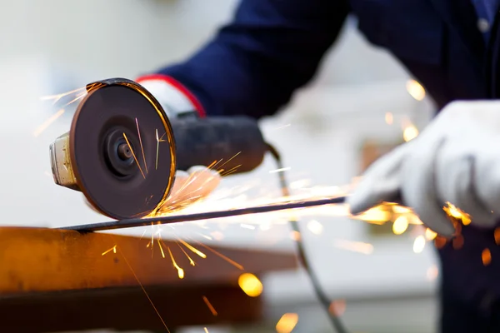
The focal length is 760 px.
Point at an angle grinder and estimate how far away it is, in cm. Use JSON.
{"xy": [143, 148], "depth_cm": 79.3}
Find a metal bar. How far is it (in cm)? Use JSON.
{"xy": [204, 216], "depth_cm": 75.1}
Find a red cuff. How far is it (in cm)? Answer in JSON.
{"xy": [177, 86], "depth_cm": 113.7}
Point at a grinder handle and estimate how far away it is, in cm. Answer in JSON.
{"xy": [219, 143], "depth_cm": 93.8}
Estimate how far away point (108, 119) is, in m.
0.761
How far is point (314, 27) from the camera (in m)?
1.331
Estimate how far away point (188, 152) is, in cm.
89.4
